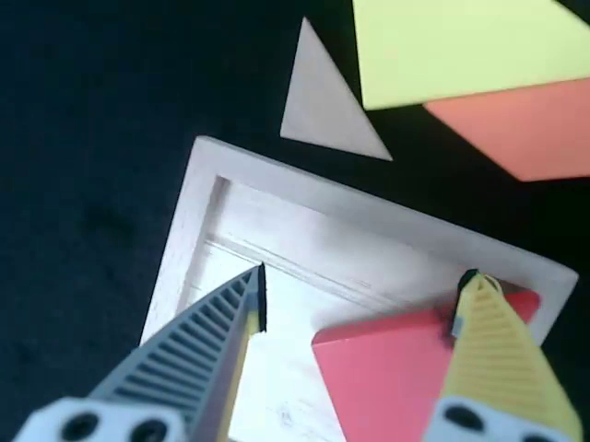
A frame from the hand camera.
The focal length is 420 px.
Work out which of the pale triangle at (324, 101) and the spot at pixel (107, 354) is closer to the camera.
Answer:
Pretty sure it's the pale triangle at (324, 101).
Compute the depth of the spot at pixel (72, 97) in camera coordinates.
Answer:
The spot at pixel (72, 97) sits about 14.2cm away.
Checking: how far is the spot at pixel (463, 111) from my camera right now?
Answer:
Maybe 11.7cm.
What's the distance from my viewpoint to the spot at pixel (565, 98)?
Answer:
Around 10.9cm.
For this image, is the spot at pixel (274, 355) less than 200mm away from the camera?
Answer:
yes
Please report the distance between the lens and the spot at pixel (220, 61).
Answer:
Estimated at 12.9cm.
